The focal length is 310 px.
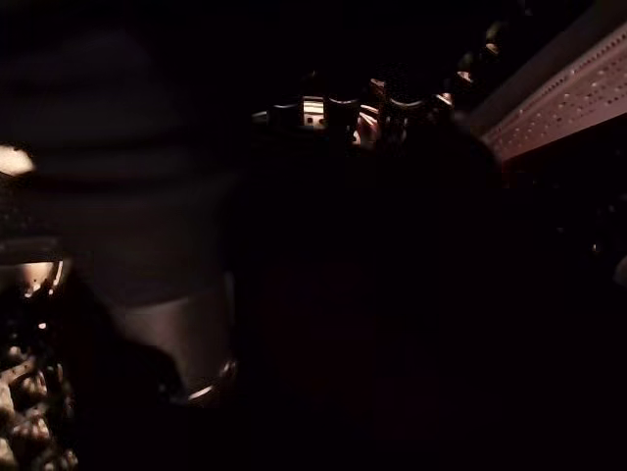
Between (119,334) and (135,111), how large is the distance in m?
0.077

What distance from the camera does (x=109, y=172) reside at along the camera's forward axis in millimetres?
68

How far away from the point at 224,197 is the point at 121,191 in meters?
0.023

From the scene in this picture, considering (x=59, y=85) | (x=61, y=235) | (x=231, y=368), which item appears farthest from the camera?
(x=231, y=368)

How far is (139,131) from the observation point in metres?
0.071

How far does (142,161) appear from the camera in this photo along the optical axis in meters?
0.066

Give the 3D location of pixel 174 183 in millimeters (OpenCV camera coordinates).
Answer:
(-29, -16, 73)

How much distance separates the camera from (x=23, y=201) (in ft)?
0.246

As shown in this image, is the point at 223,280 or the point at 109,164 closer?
the point at 109,164

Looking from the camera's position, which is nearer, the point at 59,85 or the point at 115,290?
the point at 59,85

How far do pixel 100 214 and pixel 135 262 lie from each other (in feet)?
0.081

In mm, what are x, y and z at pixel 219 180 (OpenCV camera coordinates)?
(-20, -18, 78)

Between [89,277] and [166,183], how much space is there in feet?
0.137

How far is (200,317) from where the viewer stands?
0.098 metres

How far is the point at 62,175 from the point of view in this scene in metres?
0.071

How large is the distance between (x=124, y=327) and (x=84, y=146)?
0.190 feet

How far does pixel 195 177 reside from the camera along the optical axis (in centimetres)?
7.4

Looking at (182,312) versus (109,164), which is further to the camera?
(182,312)

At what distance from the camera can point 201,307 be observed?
9.7 centimetres

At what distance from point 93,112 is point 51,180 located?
2.5cm

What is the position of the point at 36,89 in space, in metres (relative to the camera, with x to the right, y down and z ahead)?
(-0.052, -0.032, 0.061)

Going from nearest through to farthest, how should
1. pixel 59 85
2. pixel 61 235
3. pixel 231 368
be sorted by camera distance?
1. pixel 59 85
2. pixel 61 235
3. pixel 231 368

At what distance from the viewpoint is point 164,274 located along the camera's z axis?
9.3cm
